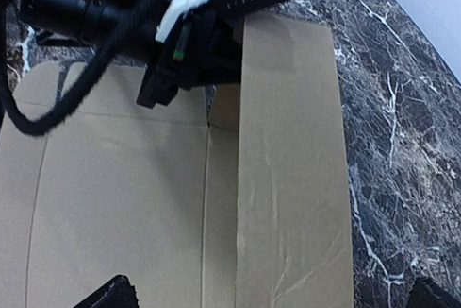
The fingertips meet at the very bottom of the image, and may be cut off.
Is the cardboard at (x=222, y=215) positioned less than 0.4 m from the arm's fingertips?
yes
